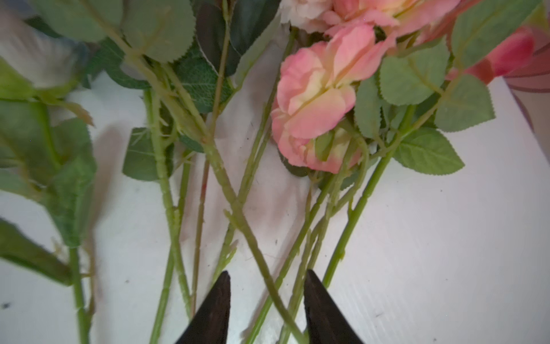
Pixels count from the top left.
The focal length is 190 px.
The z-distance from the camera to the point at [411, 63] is 9.5cm.
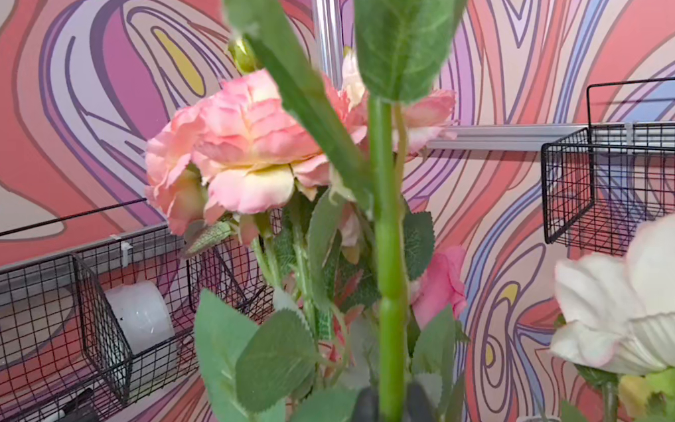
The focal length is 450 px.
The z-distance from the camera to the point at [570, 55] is 51.8cm.
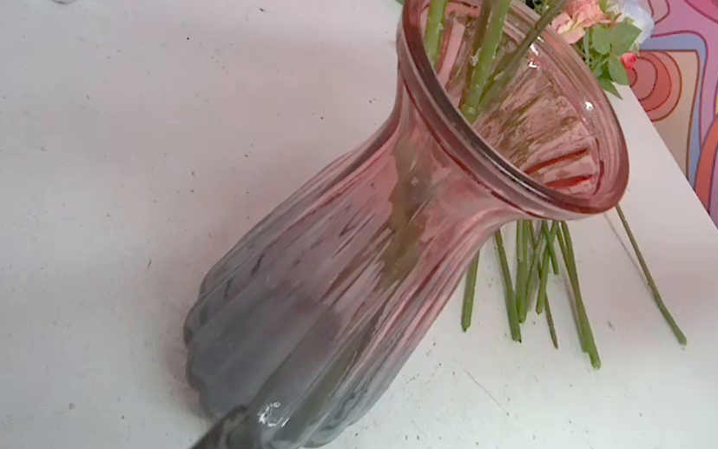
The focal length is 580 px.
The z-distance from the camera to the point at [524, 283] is 45.2cm.
